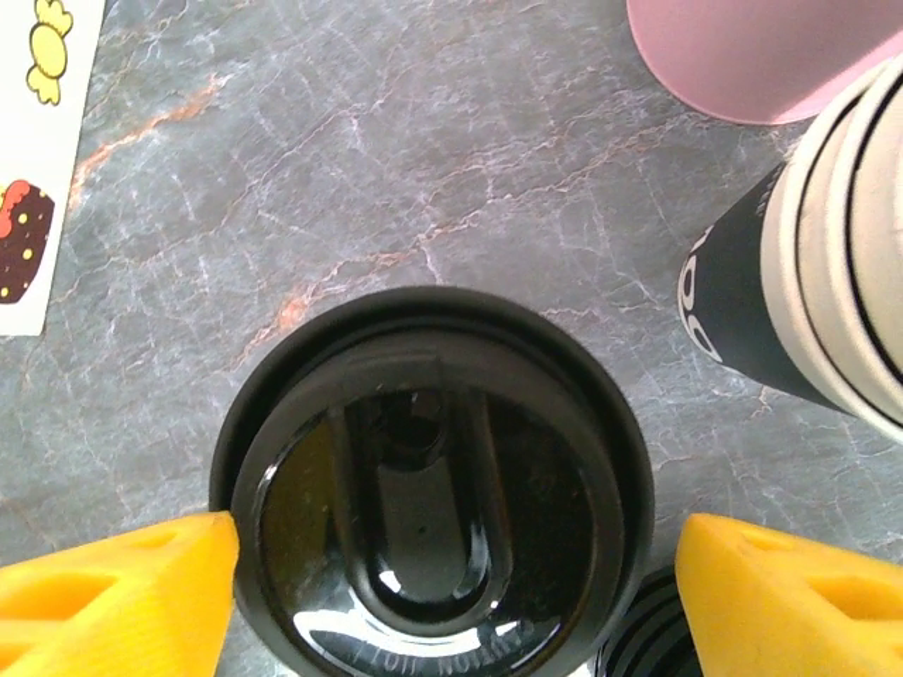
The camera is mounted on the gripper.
In camera depth, does carrying the tumbler @ (769, 50) to the coffee @ (431, 487) take it farther from the lens or closer to the lens? Answer: Closer
Which way, left or right, should the coffee @ (431, 487) be dragged across the image to reach the tumbler @ (769, 50)? Answer: Right
In the picture, does the path from the coffee @ (431, 487) to the tumbler @ (769, 50) go down or up? Answer: Up
